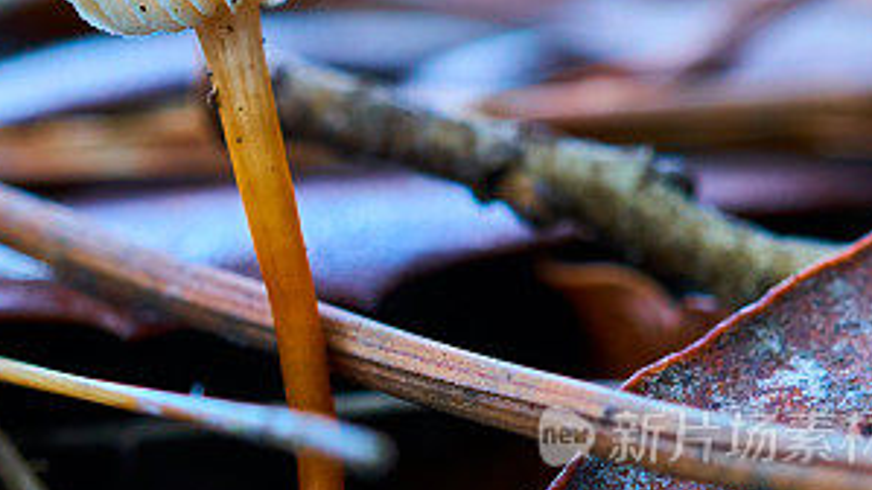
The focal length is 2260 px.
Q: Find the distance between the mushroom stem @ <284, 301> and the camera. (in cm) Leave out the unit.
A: 7.7
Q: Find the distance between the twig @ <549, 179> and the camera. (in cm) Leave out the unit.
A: 8.7
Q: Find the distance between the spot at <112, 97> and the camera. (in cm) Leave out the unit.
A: 10.4
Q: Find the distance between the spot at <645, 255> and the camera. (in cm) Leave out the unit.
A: 8.7
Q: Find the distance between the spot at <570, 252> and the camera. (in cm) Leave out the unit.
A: 9.0
